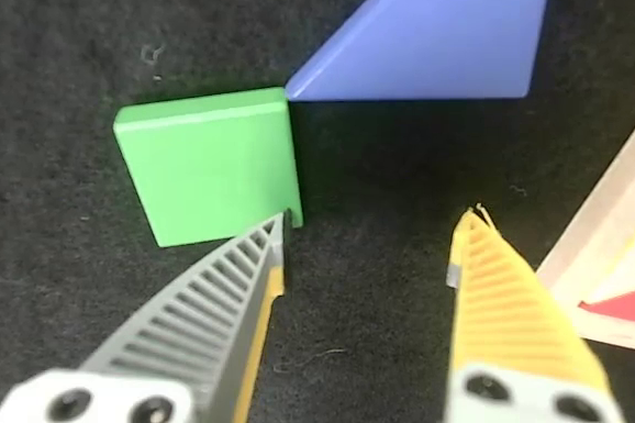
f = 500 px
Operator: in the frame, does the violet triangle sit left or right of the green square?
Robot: right
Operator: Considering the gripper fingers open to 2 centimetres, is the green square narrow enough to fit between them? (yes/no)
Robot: no
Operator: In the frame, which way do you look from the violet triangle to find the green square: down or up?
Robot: down
